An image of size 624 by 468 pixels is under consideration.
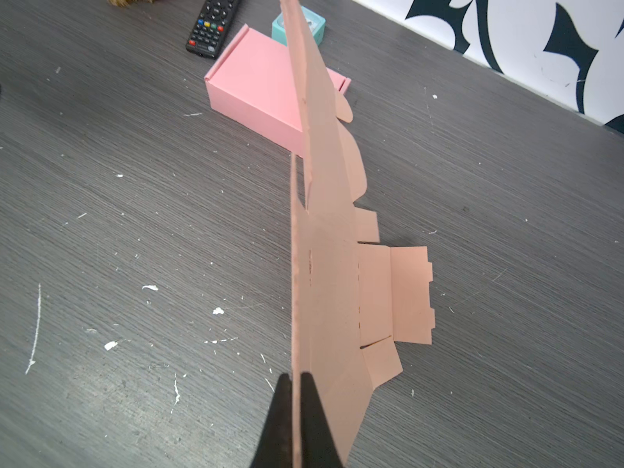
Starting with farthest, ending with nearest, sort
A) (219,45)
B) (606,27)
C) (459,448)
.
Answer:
(606,27) > (219,45) > (459,448)

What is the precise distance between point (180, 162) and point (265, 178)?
0.345 feet

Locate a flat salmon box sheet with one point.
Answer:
(327,263)

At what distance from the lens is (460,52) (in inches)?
19.14

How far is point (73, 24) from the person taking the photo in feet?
1.159

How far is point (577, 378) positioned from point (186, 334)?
432 millimetres

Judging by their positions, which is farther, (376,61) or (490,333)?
(376,61)

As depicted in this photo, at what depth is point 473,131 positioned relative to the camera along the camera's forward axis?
1.334 feet

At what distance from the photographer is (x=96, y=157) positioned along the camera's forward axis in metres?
0.300

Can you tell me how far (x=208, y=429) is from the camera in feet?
0.779

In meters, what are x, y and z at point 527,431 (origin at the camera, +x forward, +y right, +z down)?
(0.286, 0.223, 0.192)

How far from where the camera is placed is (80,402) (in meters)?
0.227

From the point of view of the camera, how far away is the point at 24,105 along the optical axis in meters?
0.305

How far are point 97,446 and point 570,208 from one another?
611 millimetres

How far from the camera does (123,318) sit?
253 millimetres

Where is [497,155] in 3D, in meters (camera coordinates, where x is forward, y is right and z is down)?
(0.399, 0.267, -0.107)

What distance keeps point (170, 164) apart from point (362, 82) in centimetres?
29.5

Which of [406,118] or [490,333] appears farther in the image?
[406,118]
